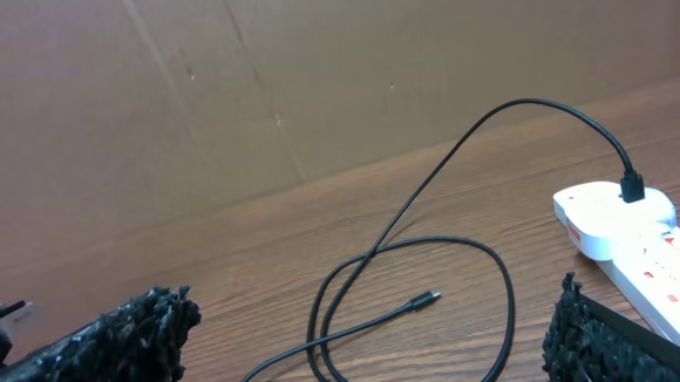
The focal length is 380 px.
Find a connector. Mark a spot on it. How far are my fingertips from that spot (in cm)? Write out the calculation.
Where the fingertips would meet: pixel (370, 308), depth: about 9.5 cm
Connector: pixel (631, 182), depth: about 27.6 cm
Forward = object depth - fingertip depth = 27.6 - 9.5 = 18.1 cm
Right of the fingertips: about 19.0 cm
Down from the fingertips: about -2.5 cm
Total distance = sqrt(forward^2 + right^2 + down^2) = sqrt(18.1^2 + 19.0^2 + (-2.5)^2) = 26.4 cm
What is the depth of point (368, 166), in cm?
63.5
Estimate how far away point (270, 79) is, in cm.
59.6
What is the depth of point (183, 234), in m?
0.63
